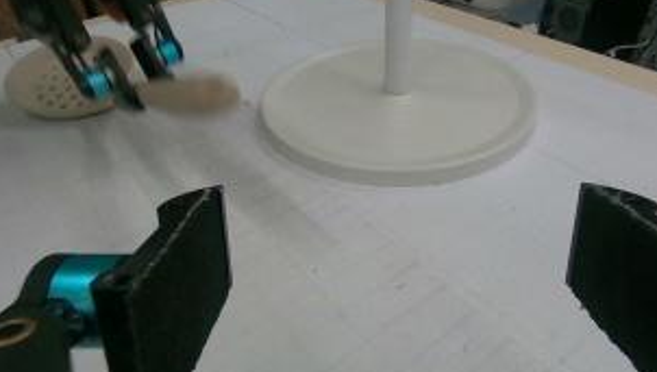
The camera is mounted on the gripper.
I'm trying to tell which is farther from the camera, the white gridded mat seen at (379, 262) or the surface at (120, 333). It would be the white gridded mat seen at (379, 262).
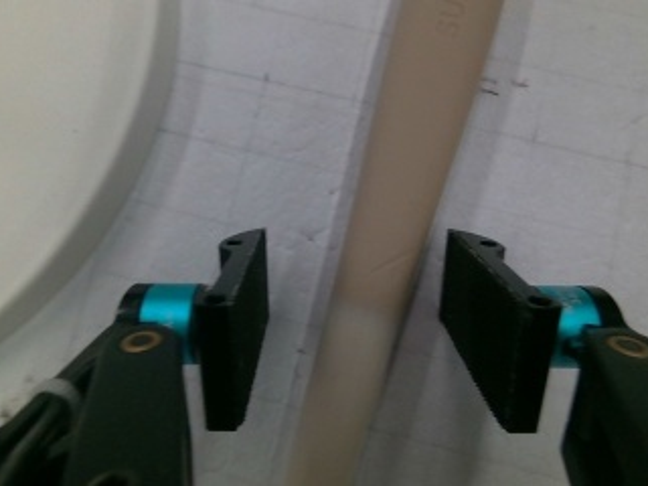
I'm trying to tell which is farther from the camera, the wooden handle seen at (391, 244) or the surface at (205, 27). It would be the surface at (205, 27).
